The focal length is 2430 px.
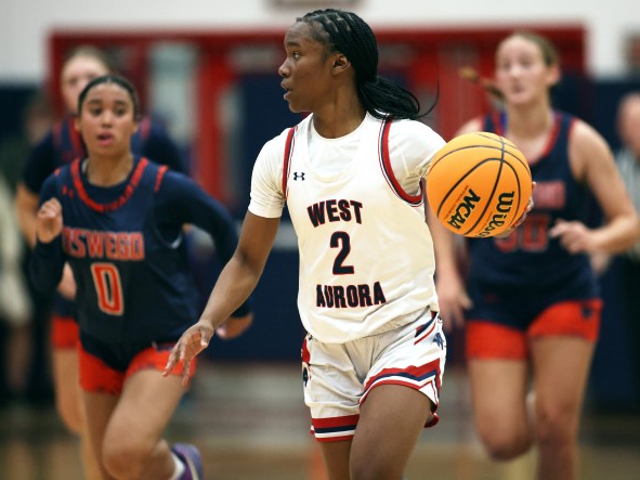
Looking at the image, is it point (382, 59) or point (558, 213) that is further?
point (382, 59)

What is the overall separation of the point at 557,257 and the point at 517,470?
302cm

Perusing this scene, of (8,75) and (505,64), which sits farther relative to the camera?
(8,75)

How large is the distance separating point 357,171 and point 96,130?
2.25 meters

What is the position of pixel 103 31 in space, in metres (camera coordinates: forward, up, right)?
(22.64, 1.94, -2.02)

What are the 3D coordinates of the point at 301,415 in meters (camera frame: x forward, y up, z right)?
(20.38, -1.47, -0.15)

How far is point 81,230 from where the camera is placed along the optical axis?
10.5 meters

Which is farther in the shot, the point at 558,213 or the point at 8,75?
the point at 8,75

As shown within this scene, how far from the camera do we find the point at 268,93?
22.8m

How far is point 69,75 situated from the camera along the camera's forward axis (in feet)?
42.6

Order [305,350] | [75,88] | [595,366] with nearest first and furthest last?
[305,350] → [75,88] → [595,366]

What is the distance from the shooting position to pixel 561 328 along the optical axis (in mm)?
11320

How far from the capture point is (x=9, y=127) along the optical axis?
22.0 m

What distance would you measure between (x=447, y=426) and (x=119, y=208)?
361 inches

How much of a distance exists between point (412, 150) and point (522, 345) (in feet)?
9.83

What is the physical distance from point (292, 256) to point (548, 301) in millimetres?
11082

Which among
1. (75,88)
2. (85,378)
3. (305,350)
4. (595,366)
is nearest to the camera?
(305,350)

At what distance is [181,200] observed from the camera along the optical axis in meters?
10.5

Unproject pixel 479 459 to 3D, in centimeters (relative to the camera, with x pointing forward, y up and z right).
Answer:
(1642, -149, 108)

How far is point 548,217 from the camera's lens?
11.7 meters

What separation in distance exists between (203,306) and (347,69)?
1340cm

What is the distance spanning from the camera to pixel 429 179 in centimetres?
867

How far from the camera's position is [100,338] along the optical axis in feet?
34.8
